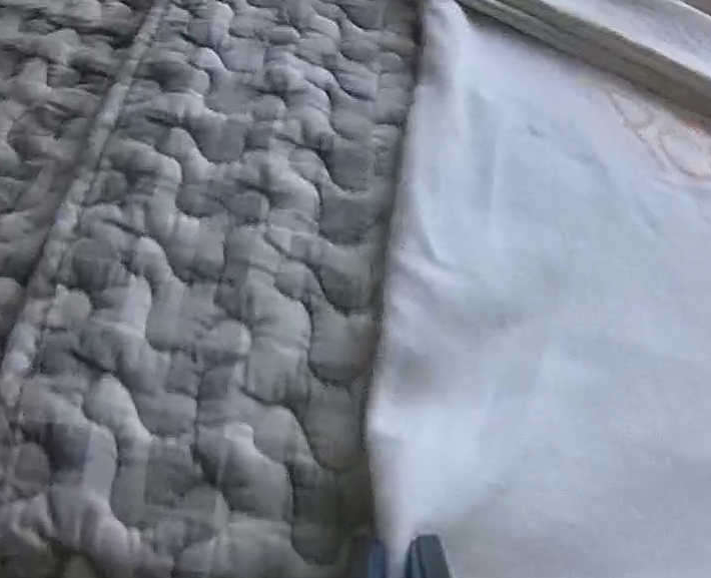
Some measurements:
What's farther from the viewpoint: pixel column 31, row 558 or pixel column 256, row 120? Pixel column 256, row 120
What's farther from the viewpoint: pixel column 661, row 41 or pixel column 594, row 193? Pixel column 661, row 41
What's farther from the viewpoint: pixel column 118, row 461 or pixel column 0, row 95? Pixel column 0, row 95
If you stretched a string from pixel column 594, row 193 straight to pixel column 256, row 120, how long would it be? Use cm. 13.8 cm
